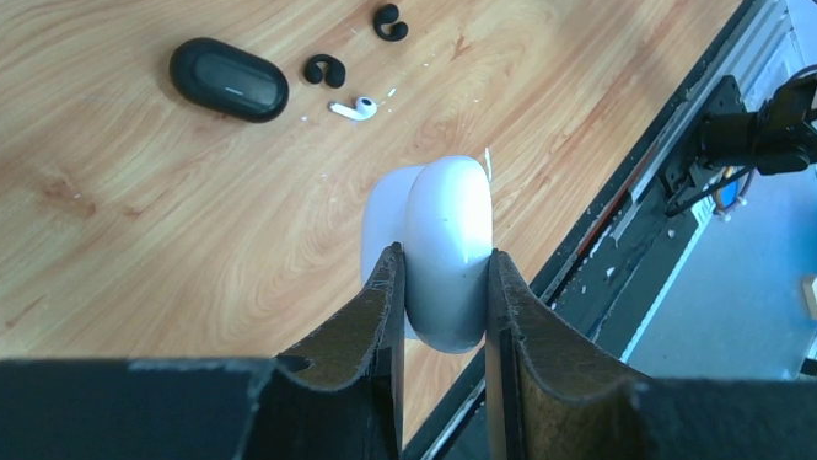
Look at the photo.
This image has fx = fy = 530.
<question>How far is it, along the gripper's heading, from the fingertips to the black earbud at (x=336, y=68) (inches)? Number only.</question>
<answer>8.2</answer>
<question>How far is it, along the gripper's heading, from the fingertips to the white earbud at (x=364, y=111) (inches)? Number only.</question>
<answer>7.7</answer>
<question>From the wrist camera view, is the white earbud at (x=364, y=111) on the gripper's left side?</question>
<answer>Yes.</answer>
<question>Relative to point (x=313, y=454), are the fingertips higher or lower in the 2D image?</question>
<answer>Higher.</answer>
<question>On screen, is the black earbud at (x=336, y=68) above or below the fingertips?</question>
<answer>Above.</answer>
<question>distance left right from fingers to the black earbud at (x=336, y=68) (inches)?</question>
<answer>3.1 left</answer>
